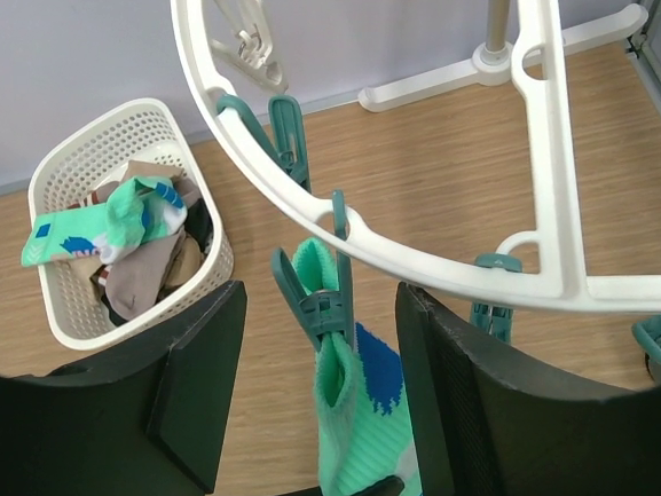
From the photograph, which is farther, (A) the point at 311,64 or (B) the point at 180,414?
(A) the point at 311,64

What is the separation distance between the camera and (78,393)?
56 millimetres

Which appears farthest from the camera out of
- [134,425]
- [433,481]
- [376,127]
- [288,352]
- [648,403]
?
[376,127]

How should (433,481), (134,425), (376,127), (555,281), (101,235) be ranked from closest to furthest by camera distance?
(134,425) < (433,481) < (555,281) < (101,235) < (376,127)

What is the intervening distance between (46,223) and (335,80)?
17.54 inches

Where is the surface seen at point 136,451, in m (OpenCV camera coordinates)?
(-0.030, 0.032, 0.069)

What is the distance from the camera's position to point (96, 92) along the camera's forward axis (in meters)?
0.648

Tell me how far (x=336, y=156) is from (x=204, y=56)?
46.8 centimetres

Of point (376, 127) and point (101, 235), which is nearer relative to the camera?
point (101, 235)

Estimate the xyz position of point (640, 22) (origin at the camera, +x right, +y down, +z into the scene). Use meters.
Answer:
(0.390, -0.284, 0.556)

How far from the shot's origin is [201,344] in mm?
98

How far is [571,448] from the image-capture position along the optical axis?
0.051 meters

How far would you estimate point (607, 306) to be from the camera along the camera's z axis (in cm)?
12.3

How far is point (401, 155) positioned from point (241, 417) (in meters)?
0.379

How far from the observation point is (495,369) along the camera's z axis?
8.0cm

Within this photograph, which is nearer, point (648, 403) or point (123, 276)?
point (648, 403)

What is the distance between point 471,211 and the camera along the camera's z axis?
0.532m

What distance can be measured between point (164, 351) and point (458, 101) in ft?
1.960

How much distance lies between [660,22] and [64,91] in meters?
0.811

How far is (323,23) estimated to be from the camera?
572 millimetres

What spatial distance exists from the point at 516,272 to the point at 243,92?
61.4 cm

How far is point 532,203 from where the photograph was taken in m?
0.515

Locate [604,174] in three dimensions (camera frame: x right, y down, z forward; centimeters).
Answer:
(31.1, -8.3, 50.6)
